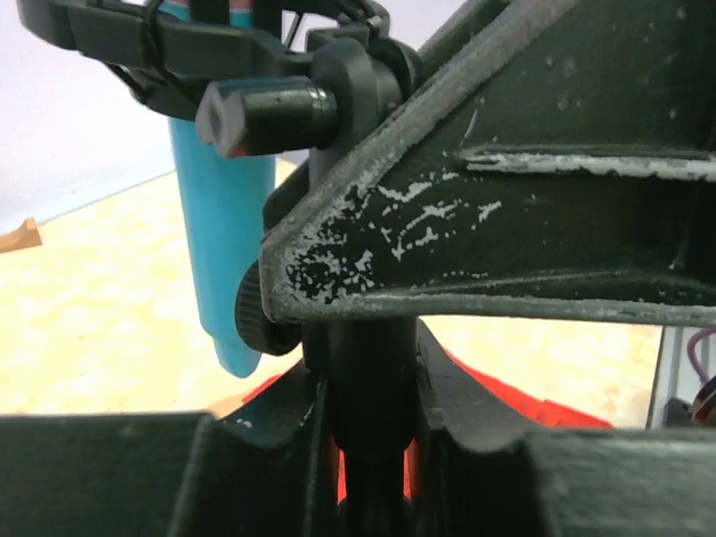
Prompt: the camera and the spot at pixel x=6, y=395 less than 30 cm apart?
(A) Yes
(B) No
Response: B

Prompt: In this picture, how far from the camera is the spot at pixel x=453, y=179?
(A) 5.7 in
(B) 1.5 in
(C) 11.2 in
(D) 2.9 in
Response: D

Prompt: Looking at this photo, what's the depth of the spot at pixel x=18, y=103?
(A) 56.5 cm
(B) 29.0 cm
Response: A

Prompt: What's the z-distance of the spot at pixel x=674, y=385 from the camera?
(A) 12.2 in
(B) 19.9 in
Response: B

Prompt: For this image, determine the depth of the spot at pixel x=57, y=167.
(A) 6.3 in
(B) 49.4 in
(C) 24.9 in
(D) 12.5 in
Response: C

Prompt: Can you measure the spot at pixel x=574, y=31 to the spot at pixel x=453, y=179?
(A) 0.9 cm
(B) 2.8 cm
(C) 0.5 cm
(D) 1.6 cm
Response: B

